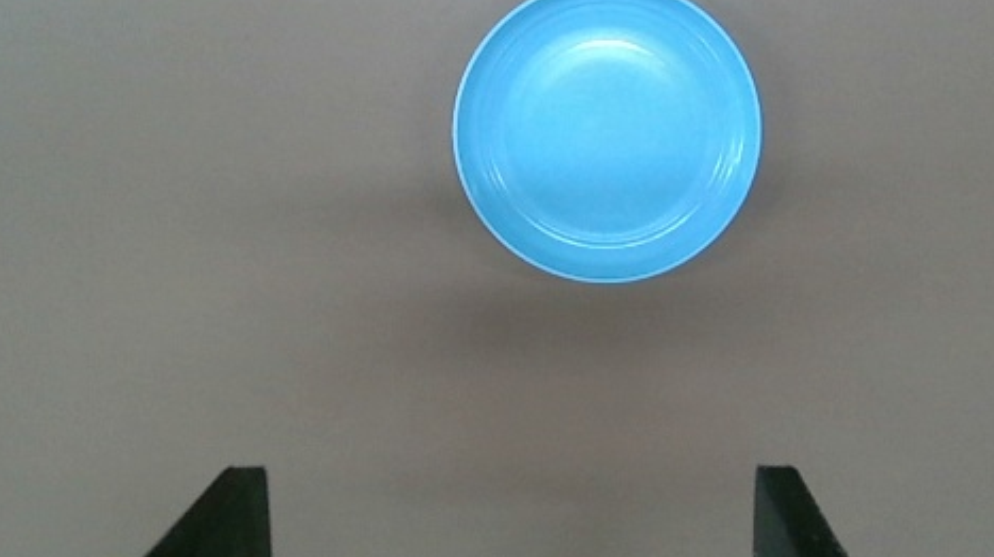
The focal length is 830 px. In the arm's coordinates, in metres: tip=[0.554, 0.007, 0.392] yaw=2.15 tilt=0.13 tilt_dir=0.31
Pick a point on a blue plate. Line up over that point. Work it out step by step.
Blue plate: at (609, 132)
Going straight down, the gripper lands at: (571, 140)
Error right in the image ≈ 0.026 m
Error up in the image ≈ 0.005 m
Image right, in the arm's axes = (cos(yaw), sin(yaw)) = (cos(2.15), sin(2.15)) = (-0.547, 0.837)
Image up, in the arm's axes = (-sin(yaw), cos(yaw)) = (-0.837, -0.547)
Move = error right · image right + error up · image up = 0.026 · (-0.547, 0.837) + 0.005 · (-0.837, -0.547) = (-0.018, 0.019) m
Goal = tip + move = (0.554, 0.007) + (-0.018, 0.019) = (0.536, 0.026) m
Distance to move = √((-0.018)² + 0.019²) = 0.026 m
Already lined up (within 0.02 m)? 0.026 ≥ 0.02, so no
